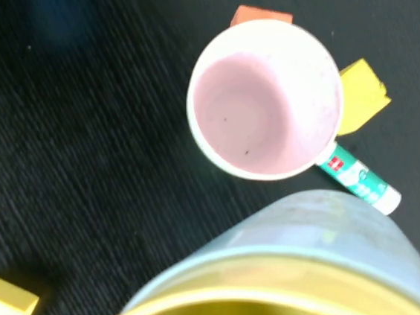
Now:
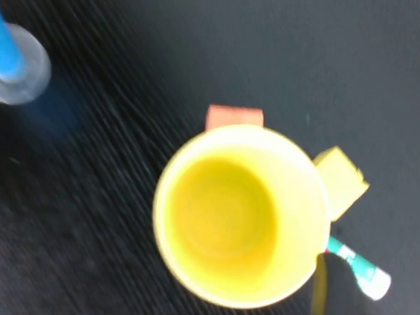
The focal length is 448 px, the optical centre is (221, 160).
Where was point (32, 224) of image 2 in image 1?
[44, 114]
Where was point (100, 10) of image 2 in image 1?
out of view
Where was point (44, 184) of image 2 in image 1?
[58, 74]
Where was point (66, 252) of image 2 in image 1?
[78, 145]
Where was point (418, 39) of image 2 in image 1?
out of view
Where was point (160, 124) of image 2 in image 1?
[181, 24]
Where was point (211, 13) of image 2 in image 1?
out of view
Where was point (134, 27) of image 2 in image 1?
out of view
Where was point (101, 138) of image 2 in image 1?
[119, 32]
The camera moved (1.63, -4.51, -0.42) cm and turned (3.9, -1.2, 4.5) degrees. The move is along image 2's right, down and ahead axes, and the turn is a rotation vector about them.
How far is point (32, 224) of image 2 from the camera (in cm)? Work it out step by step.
Match in image 1: (44, 114)
Lens distortion: small
Without the rotation = (44, 114) rotated by (-3.9, 1.2, -4.5) degrees = (54, 158)
Parallax in y = 158 − 224 = -66 px
Pixels from centre = 158 − 160 = -2 px
Depth = (focal length × move down − pixels from centre × move ahead) ÷ parallax = (448 × (-4.51) − (-2) × (-0.42)) ÷ (-66) = (-2020.48 − 0.84) ÷ (-66) = -2021.32 ÷ (-66) = 30.6 cm
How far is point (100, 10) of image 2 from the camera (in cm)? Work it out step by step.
Match in image 1: out of view, so can't triangulate
Depth ≈ 32.2 cm
